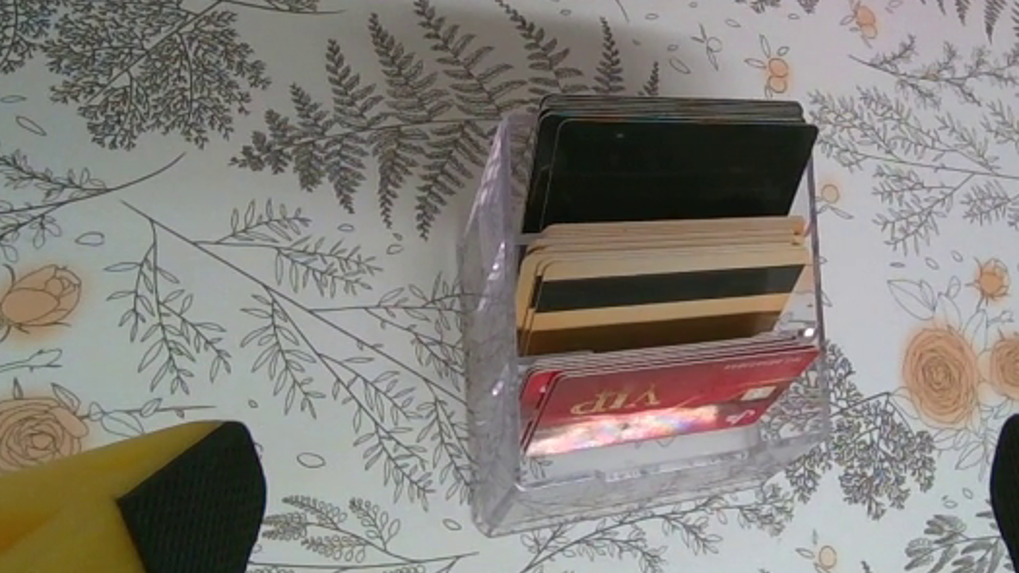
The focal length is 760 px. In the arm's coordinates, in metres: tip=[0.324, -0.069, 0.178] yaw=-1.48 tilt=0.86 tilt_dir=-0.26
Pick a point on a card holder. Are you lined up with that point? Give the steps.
Card holder: at (523, 490)
Spot straight below the gripper: (431, 448)
Offset right in the image: about 0.019 m
Offset up in the image: about -0.011 m
Image right, in the arm's axes = (cos(yaw), sin(yaw)) = (cos(-1.48), sin(-1.48)) = (0.091, -0.996)
Image up, in the arm's axes = (-sin(yaw), cos(yaw)) = (0.996, 0.091)
Move = offset right * image right + offset up * image up = 0.019 * (0.091, -0.996) + (-0.011) * (0.996, 0.091) = (-0.009, -0.020) m
Goal = tip + move = (0.324, -0.069) + (-0.009, -0.020) = (0.315, -0.089) m
Distance to move = sqrt((-0.009)^2 + (-0.020)^2) = 0.022 m
Lined up (within 0.02 m)? 0.022 >= 0.02, so no
